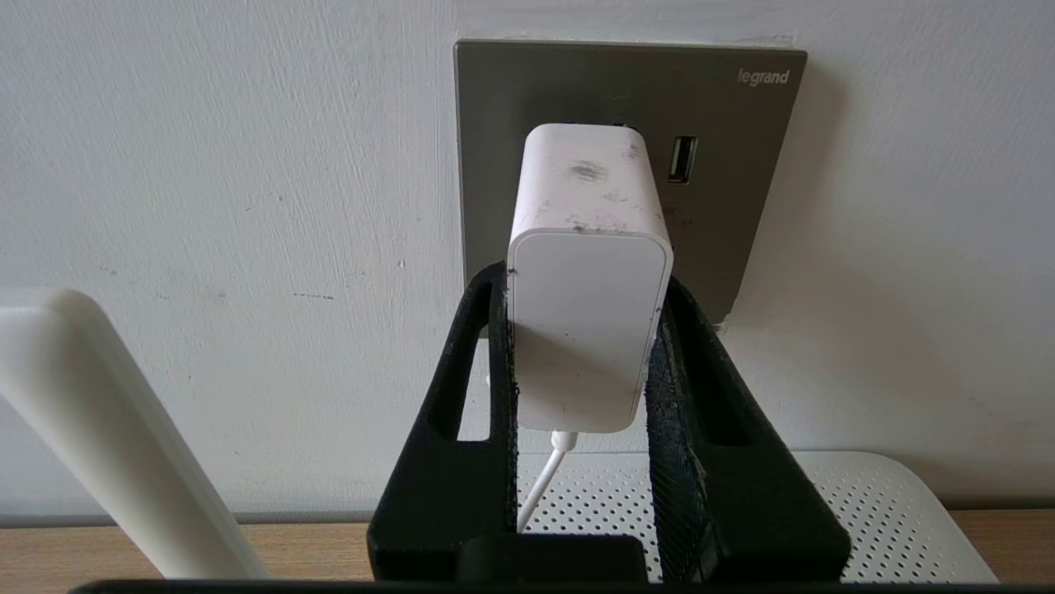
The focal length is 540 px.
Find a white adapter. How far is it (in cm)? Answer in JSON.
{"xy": [587, 313], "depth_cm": 10.6}
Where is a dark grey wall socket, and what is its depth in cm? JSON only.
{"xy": [741, 165], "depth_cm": 14.9}
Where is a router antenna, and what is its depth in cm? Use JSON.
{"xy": [107, 436], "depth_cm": 6.6}
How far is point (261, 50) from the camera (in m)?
0.137
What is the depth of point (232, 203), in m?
0.161
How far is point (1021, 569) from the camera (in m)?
0.217
